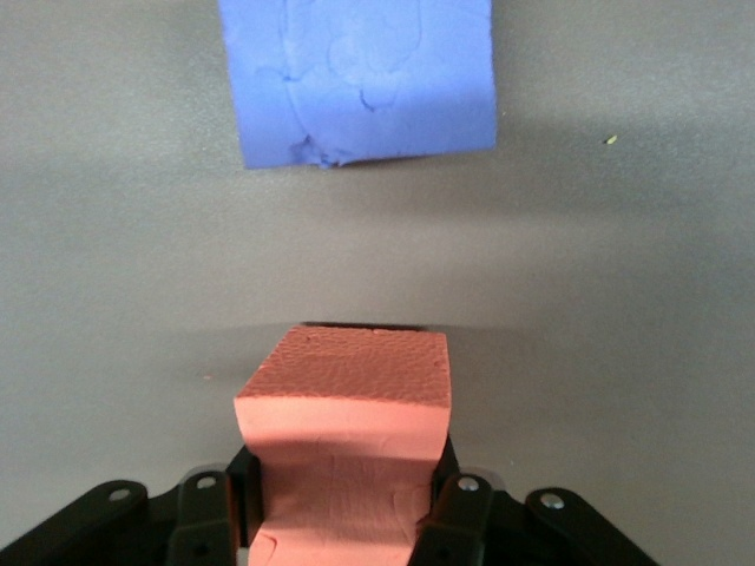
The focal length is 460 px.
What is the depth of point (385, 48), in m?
0.100
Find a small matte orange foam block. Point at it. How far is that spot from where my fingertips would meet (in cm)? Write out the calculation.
Where the fingertips would meet: at (352, 460), depth ~ 16.4 cm
Small matte orange foam block: at (345, 412), depth ~ 12.2 cm
Ahead = object depth - fingertip depth = 12.2 - 16.4 = -4.2 cm
Right of the fingertips ~ 0.1 cm
Down from the fingertips ~ -2.9 cm
Straight-line distance = sqrt(ahead**2 + right**2 + down**2) = sqrt((-4.2)**2 + 0.1**2 + (-2.9)**2) = 5.1 cm
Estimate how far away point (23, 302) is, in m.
0.190
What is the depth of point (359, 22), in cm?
9.9
